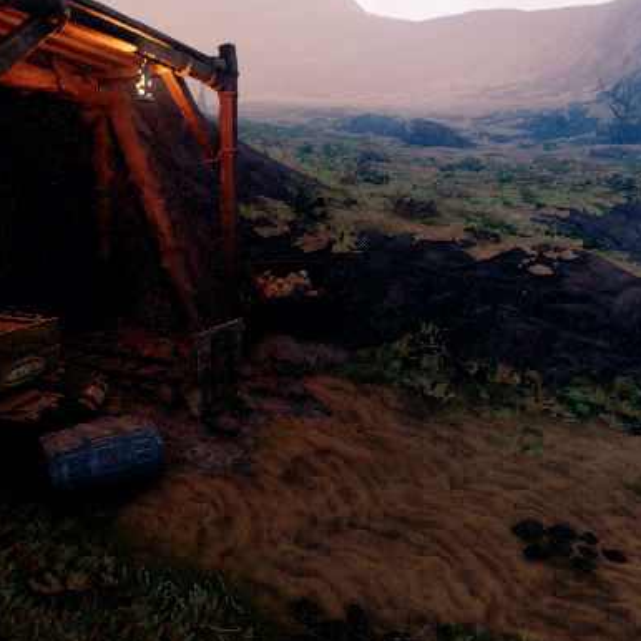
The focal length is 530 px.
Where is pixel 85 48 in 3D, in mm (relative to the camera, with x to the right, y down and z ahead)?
(-3391, -3917, 7148)

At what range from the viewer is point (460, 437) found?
23.2ft

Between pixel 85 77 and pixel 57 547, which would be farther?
pixel 85 77

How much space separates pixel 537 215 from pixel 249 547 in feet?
60.4

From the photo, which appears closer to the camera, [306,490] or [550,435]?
[306,490]

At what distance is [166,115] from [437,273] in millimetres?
6855

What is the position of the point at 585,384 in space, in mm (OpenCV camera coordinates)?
(4123, 994, 9124)

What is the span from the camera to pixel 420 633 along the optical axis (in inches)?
139

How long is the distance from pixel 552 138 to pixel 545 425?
61.6 meters

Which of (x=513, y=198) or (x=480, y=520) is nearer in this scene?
(x=480, y=520)

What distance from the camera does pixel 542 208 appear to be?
20.4 metres

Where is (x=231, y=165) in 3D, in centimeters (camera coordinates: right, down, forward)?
(-149, -256, 855)

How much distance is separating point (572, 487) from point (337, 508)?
2636 mm

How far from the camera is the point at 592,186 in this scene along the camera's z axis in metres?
24.5

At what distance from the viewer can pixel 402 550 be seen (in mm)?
4669

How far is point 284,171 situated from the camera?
14840 mm

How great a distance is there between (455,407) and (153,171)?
6.52 metres

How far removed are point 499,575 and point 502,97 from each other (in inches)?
3348

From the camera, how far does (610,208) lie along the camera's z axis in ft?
71.3

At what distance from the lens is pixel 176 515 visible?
456 cm

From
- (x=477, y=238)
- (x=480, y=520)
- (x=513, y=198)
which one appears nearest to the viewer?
(x=480, y=520)

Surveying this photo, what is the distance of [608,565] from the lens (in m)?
4.80

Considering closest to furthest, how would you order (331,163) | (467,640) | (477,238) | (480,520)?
(467,640)
(480,520)
(477,238)
(331,163)
